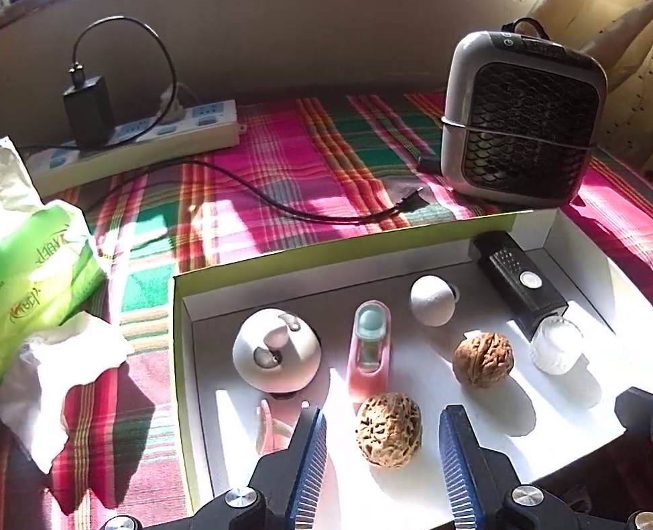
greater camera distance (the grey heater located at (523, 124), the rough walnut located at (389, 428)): the grey heater
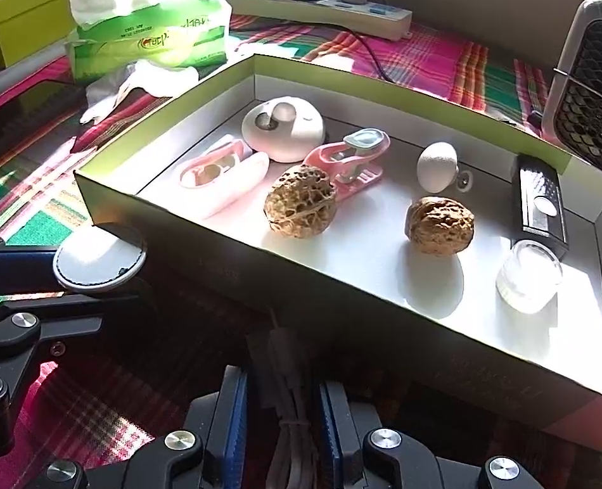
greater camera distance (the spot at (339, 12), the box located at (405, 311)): the spot at (339, 12)
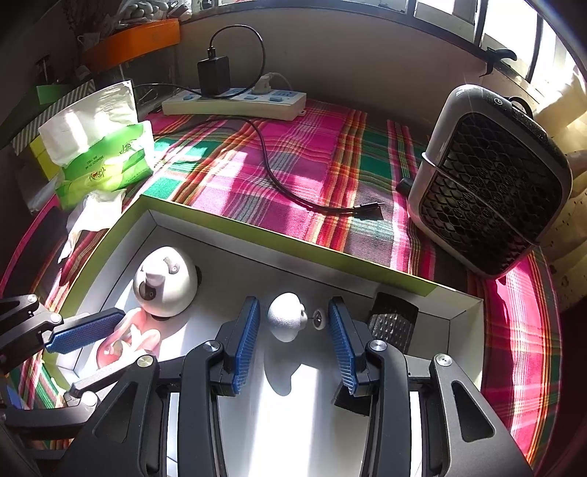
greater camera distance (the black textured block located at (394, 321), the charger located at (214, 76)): the charger
